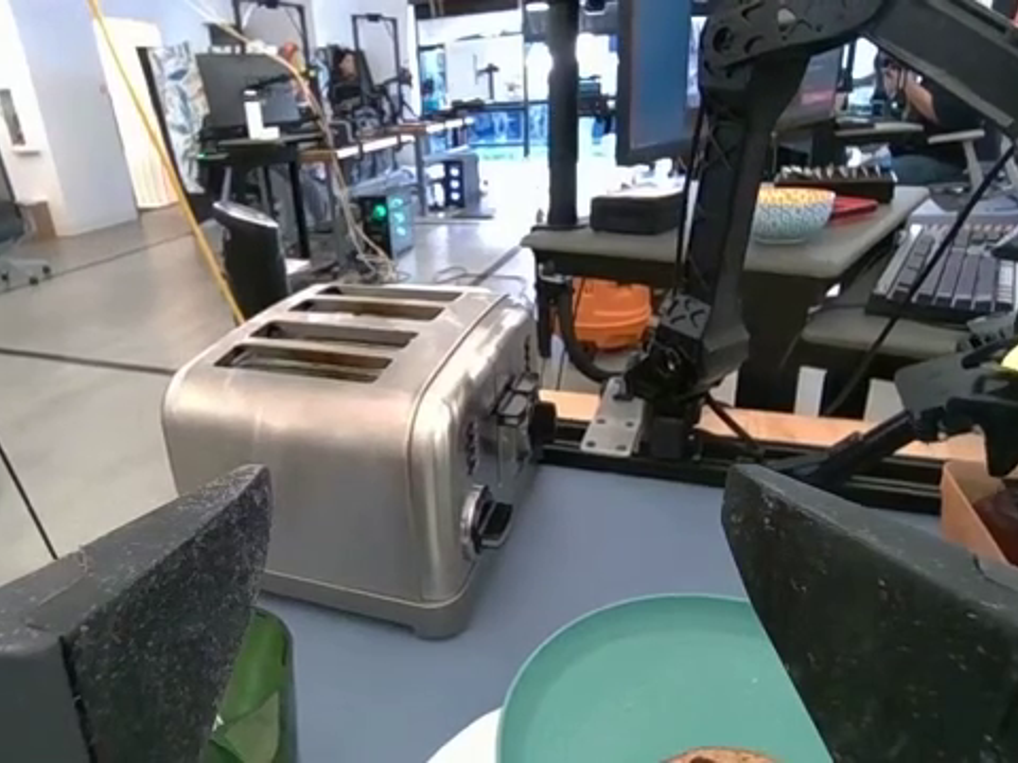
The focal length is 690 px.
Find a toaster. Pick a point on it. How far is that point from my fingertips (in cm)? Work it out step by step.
Where the fingertips would meet: at (506, 509), depth ≈ 11.0 cm
Toaster: at (367, 391), depth ≈ 47.2 cm
Forward = object depth - fingertip depth = 47.2 - 11.0 = 36.2 cm
Right of the fingertips ≈ -6.1 cm
Down from the fingertips ≈ -1.8 cm
Total distance = sqrt(forward^2 + right^2 + down^2) = sqrt(36.2^2 + (-6.1)^2 + (-1.8)^2) = 36.8 cm
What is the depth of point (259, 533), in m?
0.099
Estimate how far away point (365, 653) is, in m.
0.497
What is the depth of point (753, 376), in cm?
88.4
